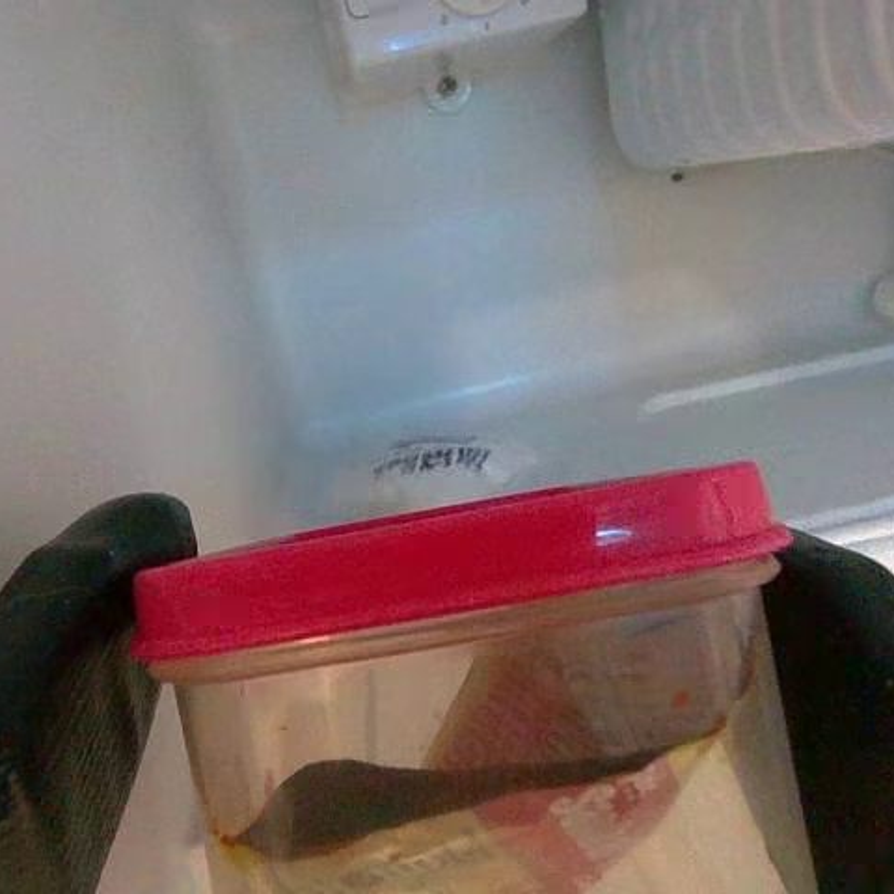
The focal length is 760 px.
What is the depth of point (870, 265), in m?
0.307
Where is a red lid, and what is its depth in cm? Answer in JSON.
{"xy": [462, 559], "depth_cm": 6.2}
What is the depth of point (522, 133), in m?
0.290
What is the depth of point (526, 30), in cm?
24.7
